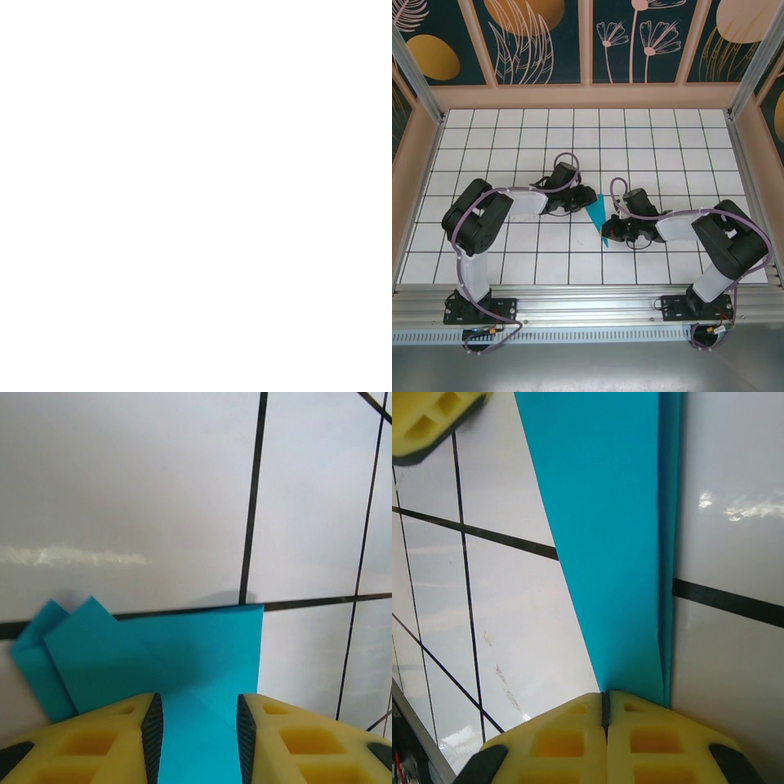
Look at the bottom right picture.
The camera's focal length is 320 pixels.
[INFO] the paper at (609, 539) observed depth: 3 inches
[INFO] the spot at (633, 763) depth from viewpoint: 2 inches
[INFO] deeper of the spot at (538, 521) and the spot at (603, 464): the spot at (538, 521)
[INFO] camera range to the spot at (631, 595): 3 inches
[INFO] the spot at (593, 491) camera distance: 3 inches
